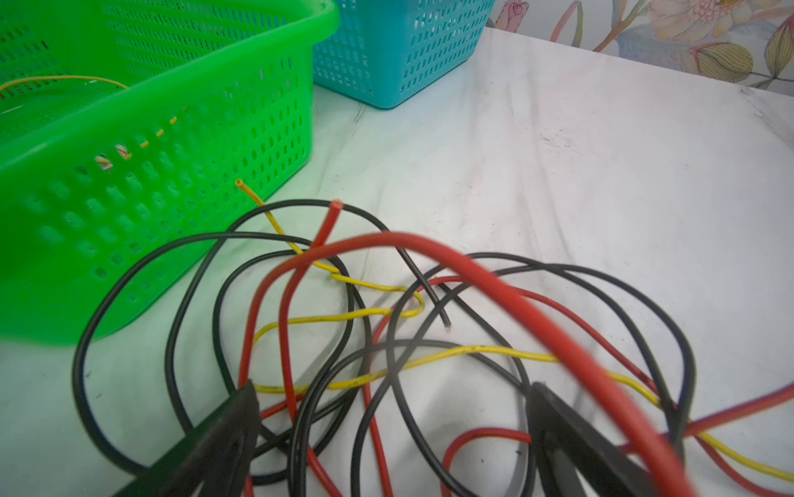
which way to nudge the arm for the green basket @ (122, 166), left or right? left
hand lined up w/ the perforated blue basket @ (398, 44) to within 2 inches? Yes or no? no
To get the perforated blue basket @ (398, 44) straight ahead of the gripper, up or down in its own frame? up
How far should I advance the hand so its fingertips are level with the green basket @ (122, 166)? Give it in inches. 1.7
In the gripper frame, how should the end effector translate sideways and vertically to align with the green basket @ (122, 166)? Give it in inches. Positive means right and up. -4.0, 2.5
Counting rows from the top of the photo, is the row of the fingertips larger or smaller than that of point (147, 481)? smaller
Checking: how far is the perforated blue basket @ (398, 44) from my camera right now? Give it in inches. 9.1
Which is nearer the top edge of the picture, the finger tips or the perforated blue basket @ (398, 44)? the perforated blue basket @ (398, 44)
